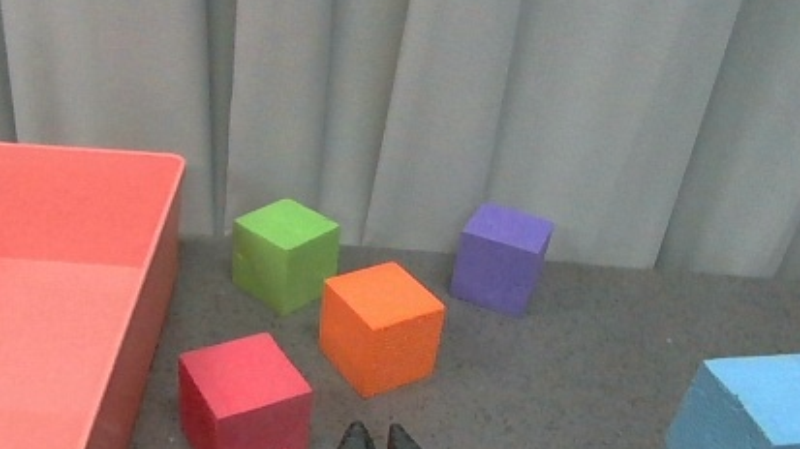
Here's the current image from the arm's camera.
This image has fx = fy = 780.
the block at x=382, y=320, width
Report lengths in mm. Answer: It's about 94 mm across.
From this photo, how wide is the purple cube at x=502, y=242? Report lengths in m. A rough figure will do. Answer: Around 0.07 m, I'd say.
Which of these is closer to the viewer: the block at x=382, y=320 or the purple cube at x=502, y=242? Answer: the block
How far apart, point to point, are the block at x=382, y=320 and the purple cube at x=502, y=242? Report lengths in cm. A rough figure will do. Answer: 15 cm
